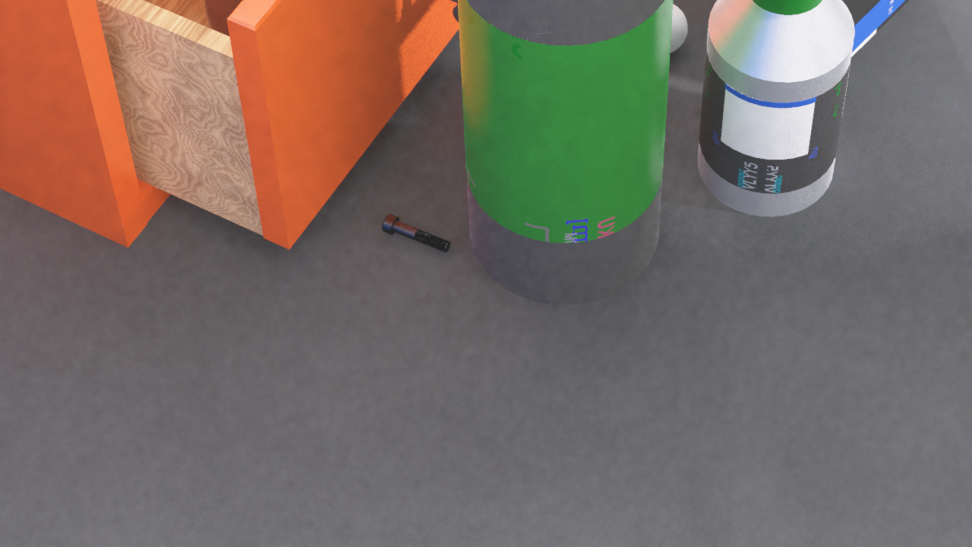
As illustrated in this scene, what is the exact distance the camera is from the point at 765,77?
85.1 cm

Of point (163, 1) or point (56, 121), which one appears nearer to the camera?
point (56, 121)

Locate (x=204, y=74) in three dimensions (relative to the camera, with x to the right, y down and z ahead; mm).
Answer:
(-103, -73, 833)

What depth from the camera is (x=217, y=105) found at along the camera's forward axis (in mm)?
845

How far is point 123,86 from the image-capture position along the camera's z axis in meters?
0.870

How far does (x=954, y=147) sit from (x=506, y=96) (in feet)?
0.746

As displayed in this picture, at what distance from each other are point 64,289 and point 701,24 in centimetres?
29.2

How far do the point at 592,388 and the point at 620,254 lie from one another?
0.173 ft

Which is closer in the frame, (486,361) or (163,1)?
(486,361)

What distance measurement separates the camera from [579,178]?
83.0cm

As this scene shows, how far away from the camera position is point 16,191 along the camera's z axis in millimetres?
929

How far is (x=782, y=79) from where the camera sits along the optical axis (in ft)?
2.790

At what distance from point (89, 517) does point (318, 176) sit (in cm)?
15.9

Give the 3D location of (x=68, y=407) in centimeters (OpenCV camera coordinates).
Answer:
(-15.9, 5.1, 87.0)

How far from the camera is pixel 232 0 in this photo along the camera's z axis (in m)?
0.942

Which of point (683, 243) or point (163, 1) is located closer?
point (683, 243)

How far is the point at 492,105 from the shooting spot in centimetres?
81.3

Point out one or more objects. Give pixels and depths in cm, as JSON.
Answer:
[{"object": "bolt", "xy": [414, 233], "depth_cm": 90.8}]
